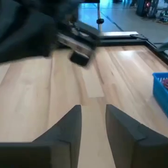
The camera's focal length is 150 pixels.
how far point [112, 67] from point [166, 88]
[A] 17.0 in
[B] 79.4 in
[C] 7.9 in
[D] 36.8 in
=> C
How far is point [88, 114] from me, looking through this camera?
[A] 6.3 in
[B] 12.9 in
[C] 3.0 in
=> B
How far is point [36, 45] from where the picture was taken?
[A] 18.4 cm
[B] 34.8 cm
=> A
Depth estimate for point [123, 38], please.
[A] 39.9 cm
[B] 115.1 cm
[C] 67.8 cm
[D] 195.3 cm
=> C
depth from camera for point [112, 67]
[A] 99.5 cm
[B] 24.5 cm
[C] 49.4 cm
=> C
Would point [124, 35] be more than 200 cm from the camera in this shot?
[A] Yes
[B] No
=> B
